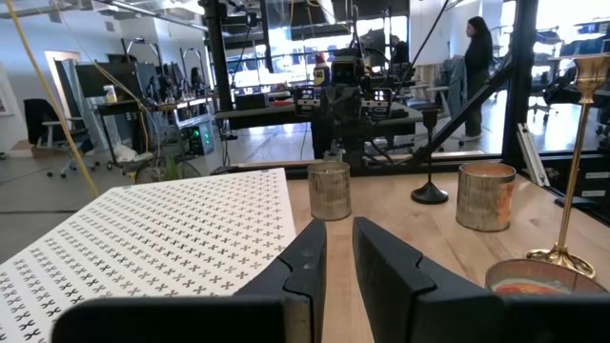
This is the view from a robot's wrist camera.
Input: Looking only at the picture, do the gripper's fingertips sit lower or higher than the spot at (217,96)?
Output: lower
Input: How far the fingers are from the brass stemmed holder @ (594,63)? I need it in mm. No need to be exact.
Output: 346
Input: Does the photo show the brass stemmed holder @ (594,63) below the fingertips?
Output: no
